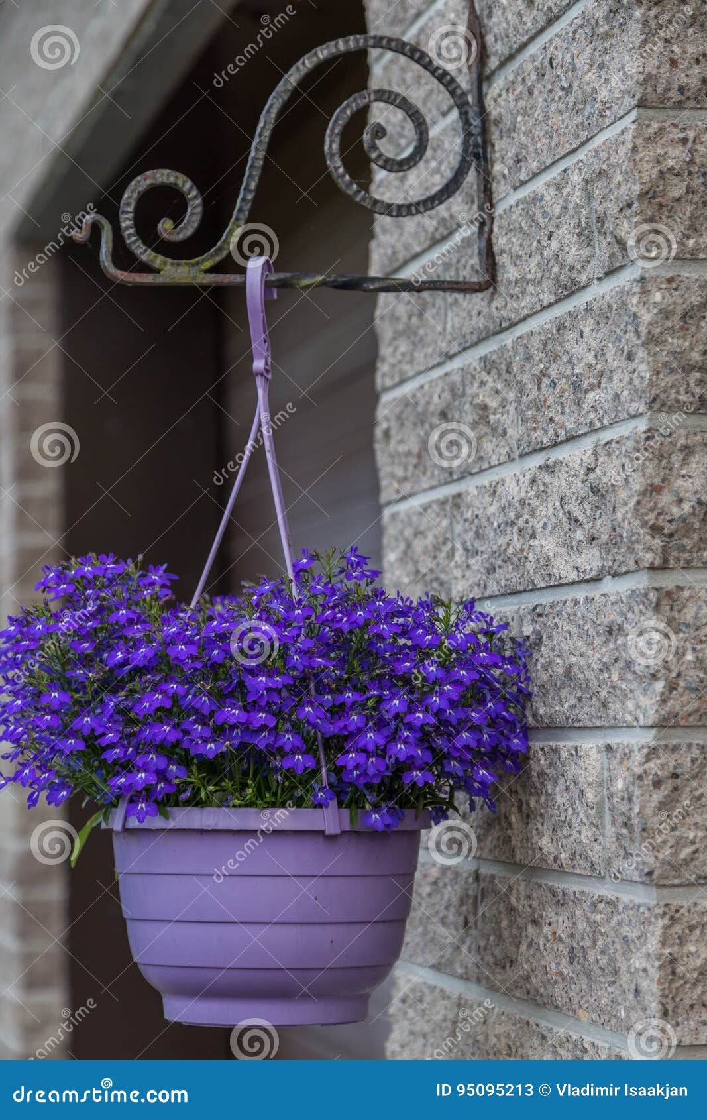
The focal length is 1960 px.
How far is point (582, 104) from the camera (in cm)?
150.4
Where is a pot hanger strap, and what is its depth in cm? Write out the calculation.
Pixel: (272, 462)
Edges: (250, 261), (326, 834)
Size in pixels = sqrt((326 - 250)**2 + (834 - 261)**2) = 578 px
Actual size ~ 46.9 cm
Distance = focal length * actual size / size in pixels = 1960 * 46.9 / 578 = 159.0 cm
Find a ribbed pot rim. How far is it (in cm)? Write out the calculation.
Pixel: (260, 821)
Edges: (108, 821), (428, 821)
Size in pixels = 428 - 108 = 320 px
Actual size ~ 24.2 cm
Distance = focal length * actual size / size in pixels = 1960 * 24.2 / 320 = 148.2 cm
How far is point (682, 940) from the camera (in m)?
1.38
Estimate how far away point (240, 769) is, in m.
1.52
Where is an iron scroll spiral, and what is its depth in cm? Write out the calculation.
Pixel: (332, 159)
Edges: (79, 236), (463, 92)
Size in pixels = sqrt((463 - 79)**2 + (236 - 92)**2) = 410 px
Actual size ~ 33.6 cm
Distance = focal length * actual size / size in pixels = 1960 * 33.6 / 410 = 160.6 cm
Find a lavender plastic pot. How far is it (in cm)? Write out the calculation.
Pixel: (264, 912)
Edges: (121, 902), (405, 916)
Size in pixels = sqrt((405 - 121)**2 + (916 - 902)**2) = 284 px
Actual size ~ 21.8 cm
Distance = focal length * actual size / size in pixels = 1960 * 21.8 / 284 = 150.5 cm
